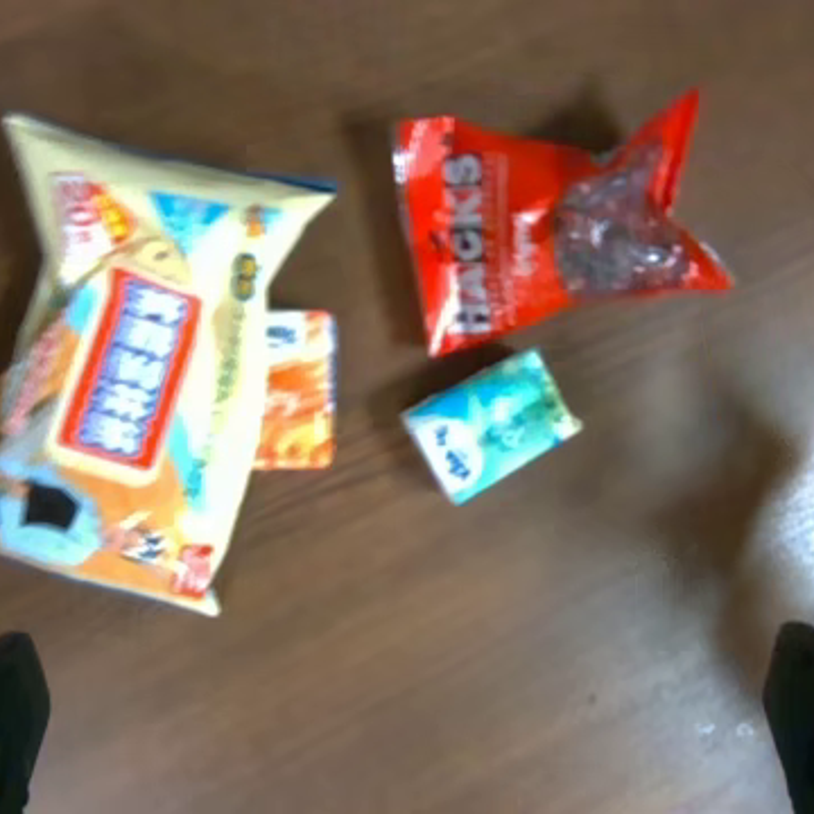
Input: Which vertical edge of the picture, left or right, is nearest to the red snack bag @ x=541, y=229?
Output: right
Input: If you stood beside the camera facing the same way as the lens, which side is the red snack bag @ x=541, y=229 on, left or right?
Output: right
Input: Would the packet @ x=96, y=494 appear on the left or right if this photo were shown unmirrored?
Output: left
